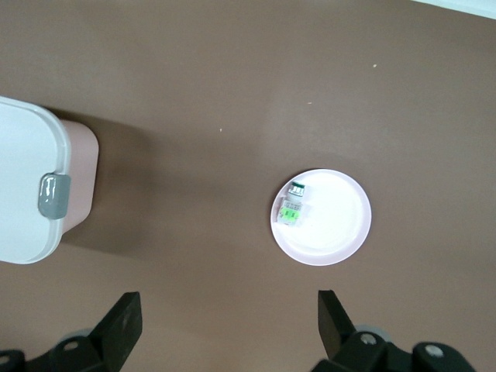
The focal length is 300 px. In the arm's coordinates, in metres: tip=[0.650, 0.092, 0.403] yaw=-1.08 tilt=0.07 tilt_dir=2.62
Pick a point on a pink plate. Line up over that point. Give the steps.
Pink plate: at (321, 217)
Going straight down, the gripper lands at: (255, 185)
Offset right in the image ≈ 0.124 m
Offset up in the image ≈ -0.062 m
Image right, in the arm's axes = (cos(yaw), sin(yaw)) = (cos(-1.08), sin(-1.08)) = (0.471, -0.882)
Image up, in the arm's axes = (-sin(yaw), cos(yaw)) = (0.882, 0.471)
Move = offset right * image right + offset up * image up = 0.124 * (0.471, -0.882) + (-0.062) * (0.882, 0.471) = (0.004, -0.139) m
Target = tip + move = (0.650, 0.092) + (0.004, -0.139) = (0.654, -0.047) m
Length of the move = sqrt(0.004^2 + (-0.139)^2) = 0.139 m
Lined up to begin with (within 0.02 m)? 0.139 >= 0.02, so no
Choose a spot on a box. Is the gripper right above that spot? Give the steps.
Box: at (34, 186)
Going straight down, the gripper lands at: (255, 185)
Offset right in the image ≈ -0.308 m
Offset up in the image ≈ 0.025 m
Image right, in the arm's axes = (cos(yaw), sin(yaw)) = (cos(-1.08), sin(-1.08)) = (0.471, -0.882)
Image up, in the arm's axes = (-sin(yaw), cos(yaw)) = (0.882, 0.471)
Move = offset right * image right + offset up * image up = -0.308 * (0.471, -0.882) + 0.025 * (0.882, 0.471) = (-0.123, 0.283) m
Target = tip + move = (0.650, 0.092) + (-0.123, 0.283) = (0.527, 0.375) m
Length of the move = sqrt((-0.123)^2 + 0.283^2) = 0.309 m
Lined up (within 0.02 m)? 0.309 >= 0.02, so no
